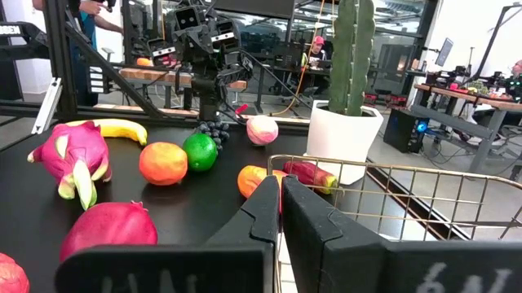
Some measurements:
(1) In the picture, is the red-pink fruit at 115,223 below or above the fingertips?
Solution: below
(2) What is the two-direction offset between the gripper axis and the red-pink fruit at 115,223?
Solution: 0.140 m to the left, 0.094 m down
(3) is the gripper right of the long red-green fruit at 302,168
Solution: nope
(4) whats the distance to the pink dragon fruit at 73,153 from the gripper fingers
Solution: approximately 0.370 m
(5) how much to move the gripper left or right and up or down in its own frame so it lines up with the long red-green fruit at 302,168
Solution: 0.070 m to the right, 0.163 m down
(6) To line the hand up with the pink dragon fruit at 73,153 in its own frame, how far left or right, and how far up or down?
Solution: 0.268 m to the left, 0.084 m down
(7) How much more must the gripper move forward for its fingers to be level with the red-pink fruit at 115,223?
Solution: approximately 0.100 m
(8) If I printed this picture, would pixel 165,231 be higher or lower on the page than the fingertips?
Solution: lower
